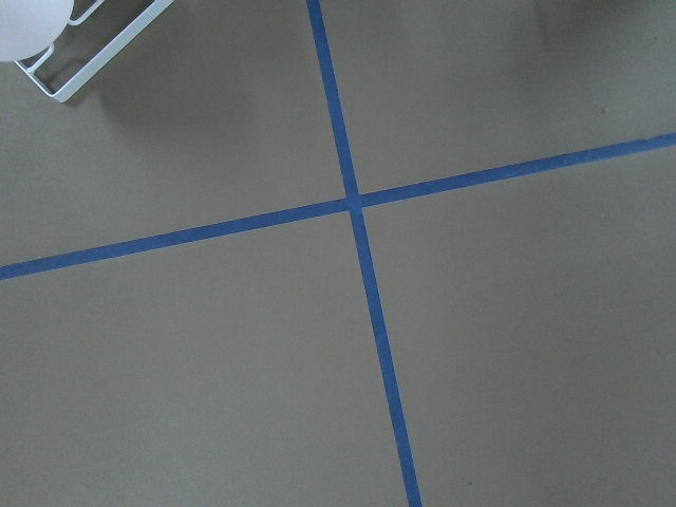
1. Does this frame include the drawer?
no
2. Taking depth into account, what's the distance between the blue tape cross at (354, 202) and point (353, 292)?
Around 0.069m, point to point.
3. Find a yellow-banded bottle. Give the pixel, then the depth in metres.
I'd need a view that shows the yellow-banded bottle, and this one doesn't.
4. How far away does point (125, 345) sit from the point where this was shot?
Roughly 0.375m from the viewpoint.
